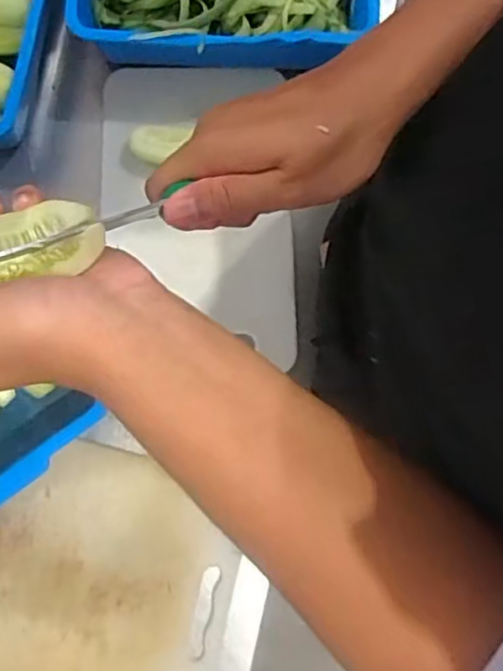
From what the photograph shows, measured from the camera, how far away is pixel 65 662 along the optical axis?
2.003 feet

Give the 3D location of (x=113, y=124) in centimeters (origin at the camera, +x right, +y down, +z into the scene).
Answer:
(-14.5, -22.2, 63.2)

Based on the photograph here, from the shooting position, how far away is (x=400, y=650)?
304 mm

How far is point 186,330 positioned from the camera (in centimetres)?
29.8

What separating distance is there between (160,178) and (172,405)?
0.419ft

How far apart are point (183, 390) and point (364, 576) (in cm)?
11.4

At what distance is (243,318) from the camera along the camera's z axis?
64.4cm

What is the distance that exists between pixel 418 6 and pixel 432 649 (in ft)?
1.055

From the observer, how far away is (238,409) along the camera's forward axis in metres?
0.295

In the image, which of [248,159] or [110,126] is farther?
[110,126]

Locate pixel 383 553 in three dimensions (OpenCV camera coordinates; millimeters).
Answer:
(57, 93, 305)

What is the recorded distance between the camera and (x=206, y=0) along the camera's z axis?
0.586 metres

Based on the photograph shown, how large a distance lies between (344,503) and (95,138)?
512 millimetres

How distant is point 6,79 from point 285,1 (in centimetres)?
29.0

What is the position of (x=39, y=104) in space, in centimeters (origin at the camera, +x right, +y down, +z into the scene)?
(-22.8, -24.8, 63.5)

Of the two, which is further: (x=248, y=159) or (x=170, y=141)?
(x=170, y=141)

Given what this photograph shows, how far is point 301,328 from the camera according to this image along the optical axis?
65.1 centimetres

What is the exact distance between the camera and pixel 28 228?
11.79 inches

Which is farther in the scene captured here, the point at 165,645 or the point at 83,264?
the point at 165,645

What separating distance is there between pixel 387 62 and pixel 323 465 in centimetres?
21.1

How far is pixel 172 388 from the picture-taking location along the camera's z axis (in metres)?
0.285
